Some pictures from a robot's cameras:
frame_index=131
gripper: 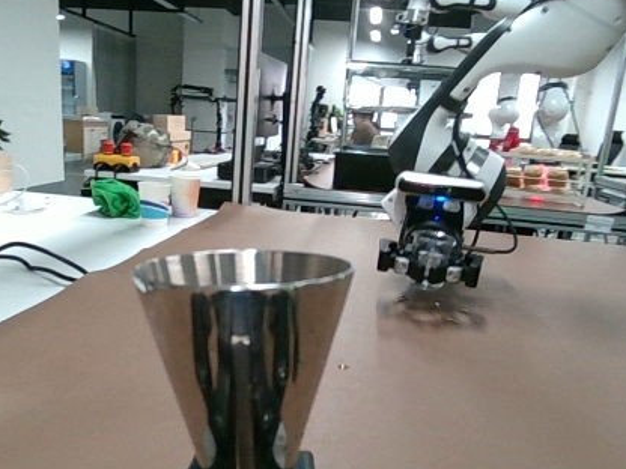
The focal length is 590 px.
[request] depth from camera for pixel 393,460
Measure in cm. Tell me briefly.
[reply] 38.5 cm or so.
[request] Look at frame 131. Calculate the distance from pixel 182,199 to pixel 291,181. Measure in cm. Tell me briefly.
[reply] ~77.4 cm
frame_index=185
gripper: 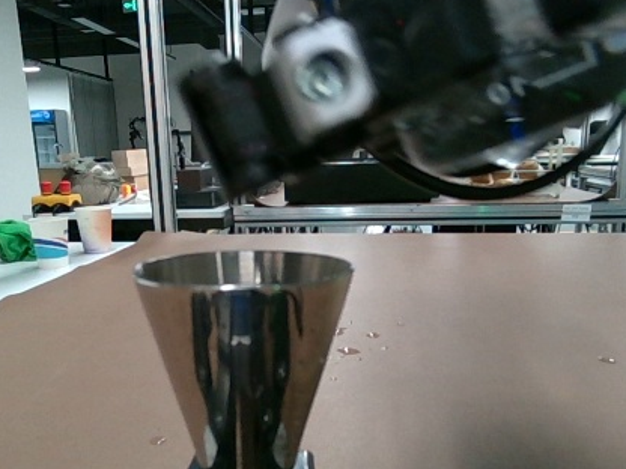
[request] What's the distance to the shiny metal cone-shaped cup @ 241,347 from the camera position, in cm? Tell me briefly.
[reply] About 10.7 cm from the camera.
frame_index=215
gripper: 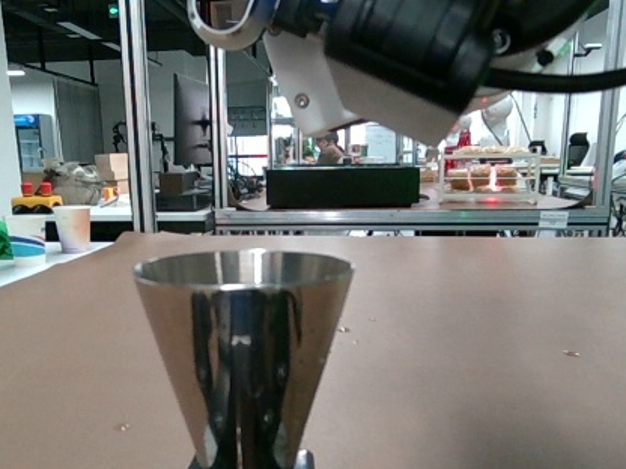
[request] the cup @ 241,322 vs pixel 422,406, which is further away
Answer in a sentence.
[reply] Pixel 422,406 is the more distant one.
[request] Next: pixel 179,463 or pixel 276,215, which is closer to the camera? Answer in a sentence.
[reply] Pixel 179,463 is nearer.
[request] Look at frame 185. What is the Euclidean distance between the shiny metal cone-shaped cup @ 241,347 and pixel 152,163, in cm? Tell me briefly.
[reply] approx 118.1 cm
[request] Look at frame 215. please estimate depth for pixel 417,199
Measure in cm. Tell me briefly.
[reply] 188.7 cm, roughly.
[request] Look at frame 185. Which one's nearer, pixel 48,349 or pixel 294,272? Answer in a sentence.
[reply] Pixel 294,272 is nearer the lens.
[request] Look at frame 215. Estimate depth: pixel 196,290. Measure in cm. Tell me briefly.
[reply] Roughly 10.3 cm.
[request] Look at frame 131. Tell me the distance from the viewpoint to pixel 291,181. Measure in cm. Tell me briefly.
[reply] 202.8 cm.
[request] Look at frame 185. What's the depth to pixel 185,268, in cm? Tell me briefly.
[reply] 13.4 cm.
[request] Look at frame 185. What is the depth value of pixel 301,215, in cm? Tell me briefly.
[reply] Roughly 177.5 cm from the viewpoint.
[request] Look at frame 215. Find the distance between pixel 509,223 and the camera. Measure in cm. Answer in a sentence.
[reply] It's roughly 178.7 cm from the lens.
